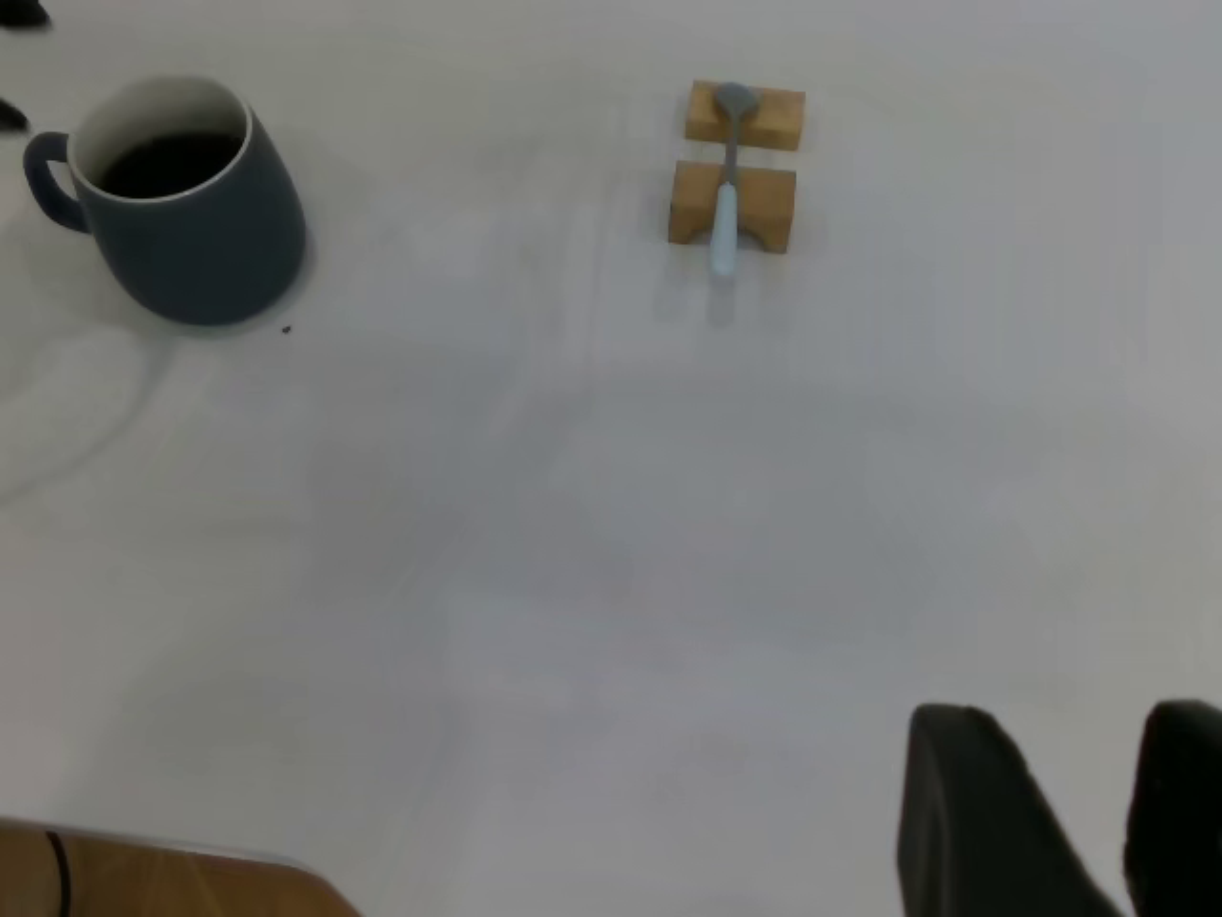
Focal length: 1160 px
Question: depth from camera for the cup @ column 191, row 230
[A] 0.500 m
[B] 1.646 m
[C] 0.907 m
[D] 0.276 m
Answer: [A] 0.500 m

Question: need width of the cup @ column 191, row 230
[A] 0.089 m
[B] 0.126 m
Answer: [A] 0.089 m

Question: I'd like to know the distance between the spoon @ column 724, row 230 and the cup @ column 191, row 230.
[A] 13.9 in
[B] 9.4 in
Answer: [B] 9.4 in

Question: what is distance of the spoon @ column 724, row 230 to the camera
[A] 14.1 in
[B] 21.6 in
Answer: [B] 21.6 in

